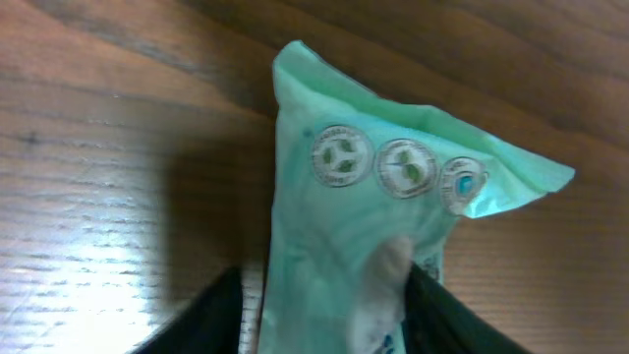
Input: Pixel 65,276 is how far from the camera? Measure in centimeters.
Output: 8.9 cm
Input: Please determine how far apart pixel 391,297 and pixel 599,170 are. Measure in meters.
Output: 0.132 m
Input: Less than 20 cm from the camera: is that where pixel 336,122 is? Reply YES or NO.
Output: YES
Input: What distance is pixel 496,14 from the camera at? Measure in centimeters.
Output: 12.0 cm
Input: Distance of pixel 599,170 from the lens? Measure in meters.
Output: 0.144 m
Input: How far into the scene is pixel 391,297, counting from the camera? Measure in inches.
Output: 3.2 in
